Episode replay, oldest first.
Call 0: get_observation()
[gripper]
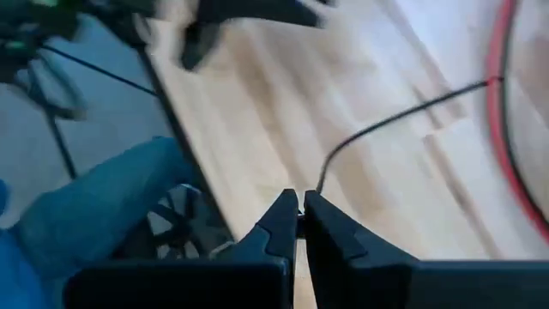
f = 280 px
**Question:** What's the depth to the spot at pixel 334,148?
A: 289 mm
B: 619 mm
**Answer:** A

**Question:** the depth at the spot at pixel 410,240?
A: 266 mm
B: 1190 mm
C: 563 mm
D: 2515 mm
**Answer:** A

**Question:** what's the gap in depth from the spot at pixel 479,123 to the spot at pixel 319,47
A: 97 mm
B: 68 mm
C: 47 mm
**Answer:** C

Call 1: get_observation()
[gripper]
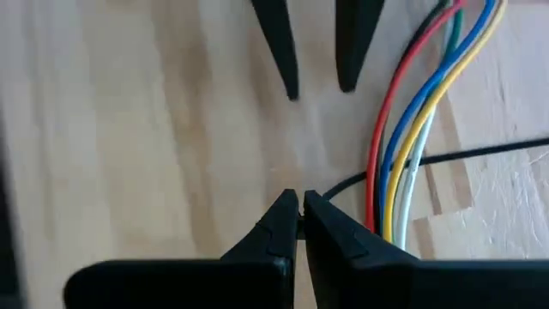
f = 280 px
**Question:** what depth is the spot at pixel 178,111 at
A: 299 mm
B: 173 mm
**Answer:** B

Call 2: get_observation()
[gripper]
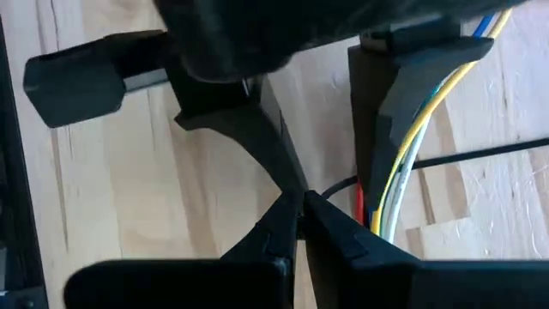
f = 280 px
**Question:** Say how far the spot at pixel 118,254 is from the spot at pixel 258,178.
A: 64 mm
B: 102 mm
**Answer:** B

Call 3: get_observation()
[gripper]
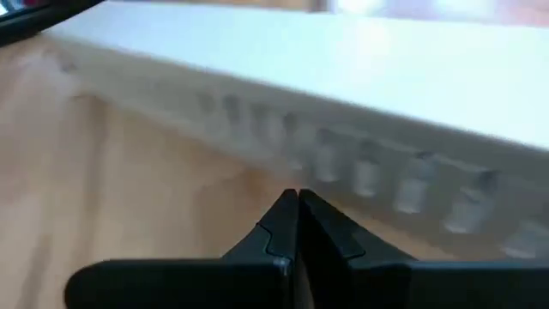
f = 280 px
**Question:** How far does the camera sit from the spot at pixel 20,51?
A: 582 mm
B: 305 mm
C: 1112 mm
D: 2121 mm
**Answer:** B

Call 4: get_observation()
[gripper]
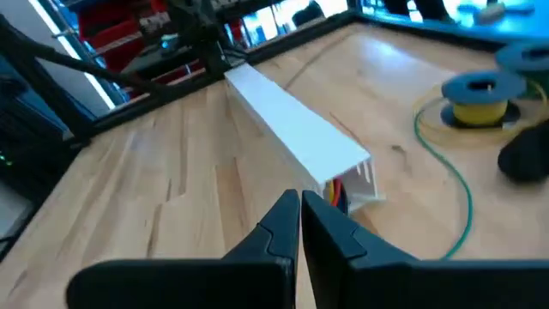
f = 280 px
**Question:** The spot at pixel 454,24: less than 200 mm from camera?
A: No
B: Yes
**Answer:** A

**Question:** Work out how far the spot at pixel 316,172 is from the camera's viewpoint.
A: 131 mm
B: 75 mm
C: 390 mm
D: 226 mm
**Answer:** D

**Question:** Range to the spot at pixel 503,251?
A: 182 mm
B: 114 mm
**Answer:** A

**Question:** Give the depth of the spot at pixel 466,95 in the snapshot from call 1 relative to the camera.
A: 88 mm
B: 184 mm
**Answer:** B

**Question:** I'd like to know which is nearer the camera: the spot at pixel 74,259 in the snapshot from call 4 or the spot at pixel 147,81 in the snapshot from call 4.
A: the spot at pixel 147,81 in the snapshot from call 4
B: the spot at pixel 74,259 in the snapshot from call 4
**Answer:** B

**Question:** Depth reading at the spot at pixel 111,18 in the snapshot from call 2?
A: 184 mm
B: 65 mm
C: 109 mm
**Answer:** A

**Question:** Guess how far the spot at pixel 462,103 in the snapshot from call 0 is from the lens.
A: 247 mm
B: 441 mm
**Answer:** A

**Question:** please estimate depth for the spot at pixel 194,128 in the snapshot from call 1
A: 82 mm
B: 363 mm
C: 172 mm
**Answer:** C

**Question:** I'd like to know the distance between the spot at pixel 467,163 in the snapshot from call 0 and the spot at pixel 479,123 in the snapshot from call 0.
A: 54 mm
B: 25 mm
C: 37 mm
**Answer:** C

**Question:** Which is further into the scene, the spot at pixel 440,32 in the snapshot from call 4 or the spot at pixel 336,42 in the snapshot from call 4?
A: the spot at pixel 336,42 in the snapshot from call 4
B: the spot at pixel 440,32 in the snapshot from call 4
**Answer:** A

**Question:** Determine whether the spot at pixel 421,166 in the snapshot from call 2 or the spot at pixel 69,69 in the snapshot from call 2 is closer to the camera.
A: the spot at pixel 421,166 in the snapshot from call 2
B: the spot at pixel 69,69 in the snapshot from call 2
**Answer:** B

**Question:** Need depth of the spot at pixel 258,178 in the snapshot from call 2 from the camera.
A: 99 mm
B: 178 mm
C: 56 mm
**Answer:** B

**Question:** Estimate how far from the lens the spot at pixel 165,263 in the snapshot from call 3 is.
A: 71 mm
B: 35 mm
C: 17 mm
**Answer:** B

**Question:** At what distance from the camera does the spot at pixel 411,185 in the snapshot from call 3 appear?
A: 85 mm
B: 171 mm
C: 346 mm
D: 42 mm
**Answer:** A

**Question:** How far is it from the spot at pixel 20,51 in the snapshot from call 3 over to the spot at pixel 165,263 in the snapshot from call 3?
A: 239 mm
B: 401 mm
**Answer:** B

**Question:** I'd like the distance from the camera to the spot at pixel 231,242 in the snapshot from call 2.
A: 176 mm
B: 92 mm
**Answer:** A

